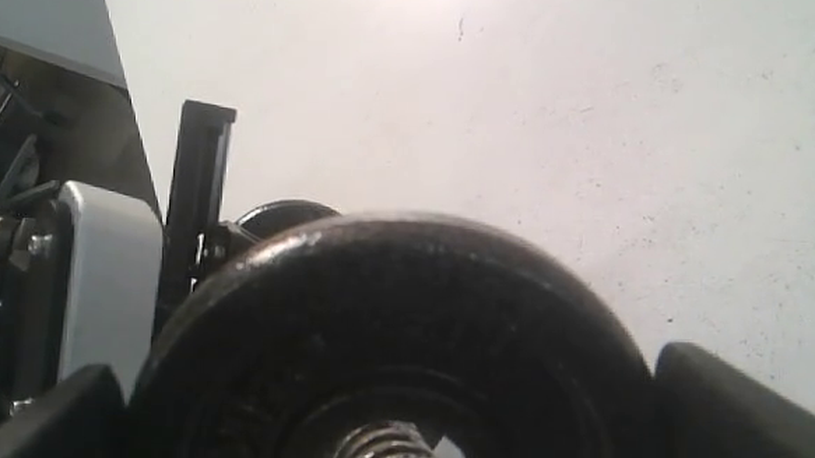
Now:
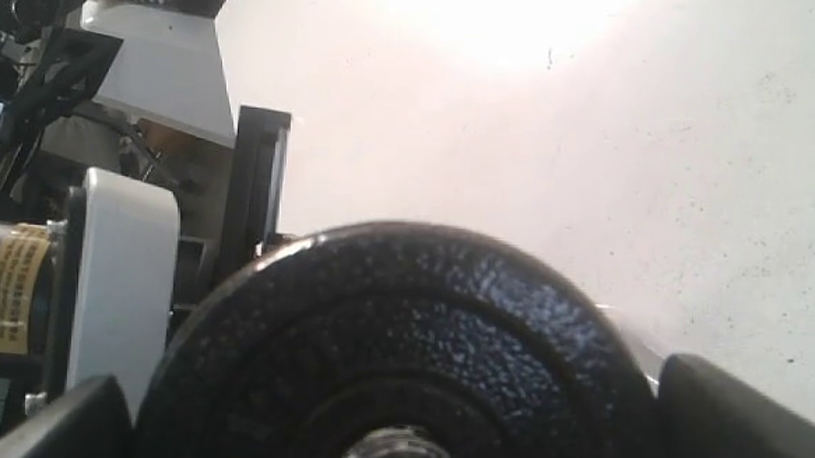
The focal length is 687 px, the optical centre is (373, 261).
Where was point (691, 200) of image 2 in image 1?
[590, 176]
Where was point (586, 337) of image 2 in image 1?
moved
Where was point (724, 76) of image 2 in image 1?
[621, 62]
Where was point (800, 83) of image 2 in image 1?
[686, 74]
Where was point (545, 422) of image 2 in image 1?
moved
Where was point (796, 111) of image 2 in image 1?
[681, 100]
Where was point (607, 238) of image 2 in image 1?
[515, 207]
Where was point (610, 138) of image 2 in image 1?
[518, 113]
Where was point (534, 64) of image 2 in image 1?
[446, 34]
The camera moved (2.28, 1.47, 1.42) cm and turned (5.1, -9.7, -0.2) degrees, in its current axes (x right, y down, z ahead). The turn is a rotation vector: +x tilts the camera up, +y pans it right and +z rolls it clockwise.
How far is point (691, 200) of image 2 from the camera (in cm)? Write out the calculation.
In image 1: (590, 176)
Lens distortion: small
Without the rotation = (590, 176) rotated by (-5.1, 9.7, 0.2) degrees = (725, 235)
Disparity in y = 235 − 200 = 35 px
Pixels from centre = 235 − 261 = -26 px
Depth = (focal length × move down − pixels from centre × move ahead) / disparity = (687 × 1.47 − (-26) × 1.42) / 35 = (1009.89 − (-36.92)) / 35 = 1046.81 / 35 = 29.9 cm
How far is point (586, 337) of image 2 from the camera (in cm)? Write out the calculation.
In image 1: it moved, so can't triangulate
Depth ≈ 9.9 cm
